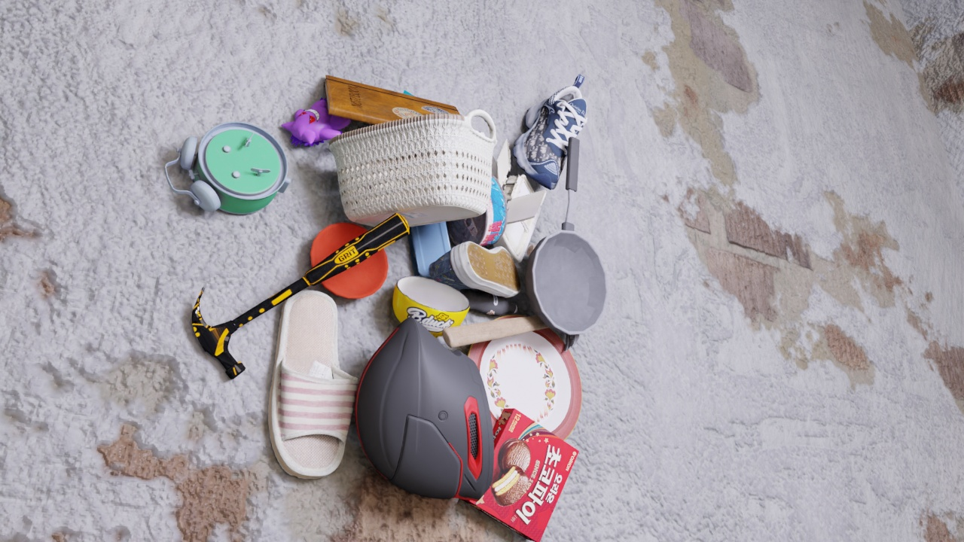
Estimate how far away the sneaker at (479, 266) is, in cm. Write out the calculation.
Edges: (428, 267), (519, 284)
Physical size across the line of sight ~ 14.8 cm
Size in the image = sqrt((519 - 428)**2 + (284 - 267)**2) = 93 px
Focal length ~ 690 px
Distance from the camera = focal length * physical size / size in the image = 690 * 14.8 / 93 = 109.8 cm
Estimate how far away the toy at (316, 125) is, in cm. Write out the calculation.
Edges: (295, 145), (348, 119)
Physical size across the line of sight ~ 9.4 cm
Size in the image = sqrt((348 - 295)**2 + (145 - 119)**2) = 59 px
Distance from the camera = focal length * physical size / size in the image = 690 * 9.4 / 59 = 109.9 cm
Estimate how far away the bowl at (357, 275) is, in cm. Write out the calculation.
Edges: (310, 260), (387, 260)
Physical size across the line of sight ~ 11.7 cm
Size in the image = 387 - 310 = 77 px
Distance from the camera = focal length * physical size / size in the image = 690 * 11.7 / 77 = 104.8 cm
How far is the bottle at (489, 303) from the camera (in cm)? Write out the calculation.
Edges: (463, 293), (517, 306)
Physical size across the line of sight ~ 9.4 cm
Size in the image = sqrt((517 - 463)**2 + (306 - 293)**2) = 56 px
Distance from the camera = focal length * physical size / size in the image = 690 * 9.4 / 56 = 115.8 cm
